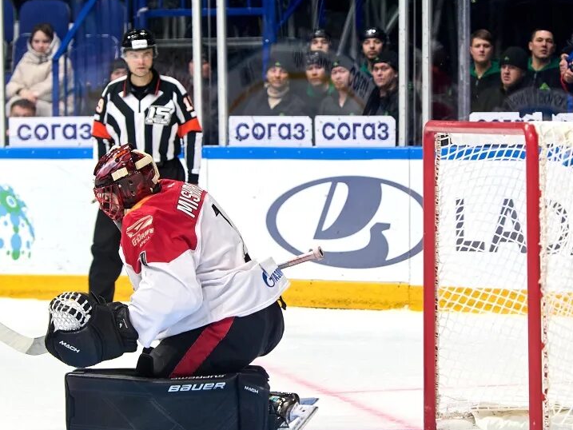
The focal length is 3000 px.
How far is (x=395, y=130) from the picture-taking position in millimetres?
14616

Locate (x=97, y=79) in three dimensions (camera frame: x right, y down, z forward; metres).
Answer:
(-1.00, -0.71, 15.83)

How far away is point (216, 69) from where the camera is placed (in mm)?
15312

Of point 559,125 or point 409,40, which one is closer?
point 559,125

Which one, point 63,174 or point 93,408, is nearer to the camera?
point 93,408

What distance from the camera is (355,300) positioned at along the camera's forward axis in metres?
14.3

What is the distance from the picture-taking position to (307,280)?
570 inches

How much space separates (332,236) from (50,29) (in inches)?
96.5

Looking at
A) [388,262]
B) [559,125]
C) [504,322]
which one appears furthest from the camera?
[388,262]

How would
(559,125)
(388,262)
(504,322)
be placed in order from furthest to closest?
(388,262) → (504,322) → (559,125)

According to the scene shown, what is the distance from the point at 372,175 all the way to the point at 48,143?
2.10 m

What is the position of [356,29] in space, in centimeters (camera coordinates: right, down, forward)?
(35, -92, 1490)

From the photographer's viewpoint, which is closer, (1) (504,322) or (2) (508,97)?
(1) (504,322)

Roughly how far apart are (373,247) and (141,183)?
627cm

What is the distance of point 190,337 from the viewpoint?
805 cm

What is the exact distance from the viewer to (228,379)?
26.1ft

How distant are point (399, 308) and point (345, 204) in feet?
1.85

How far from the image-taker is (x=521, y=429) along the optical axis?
8.47m

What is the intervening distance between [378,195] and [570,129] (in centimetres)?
684

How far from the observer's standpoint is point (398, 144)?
47.9 feet

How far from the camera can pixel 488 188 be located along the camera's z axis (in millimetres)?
11222

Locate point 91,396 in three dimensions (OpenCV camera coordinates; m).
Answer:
(-0.53, 0.49, 8.14)

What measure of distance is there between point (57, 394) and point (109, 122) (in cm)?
284
